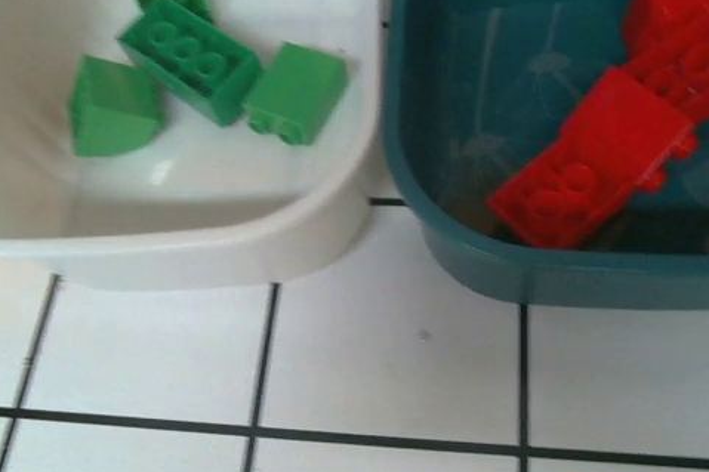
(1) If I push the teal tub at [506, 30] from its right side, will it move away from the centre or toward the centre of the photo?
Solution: toward the centre
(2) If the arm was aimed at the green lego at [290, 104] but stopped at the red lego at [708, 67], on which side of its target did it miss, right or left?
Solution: right
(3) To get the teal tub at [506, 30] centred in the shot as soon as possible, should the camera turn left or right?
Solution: right
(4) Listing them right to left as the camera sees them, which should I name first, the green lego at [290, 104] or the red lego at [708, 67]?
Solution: the red lego
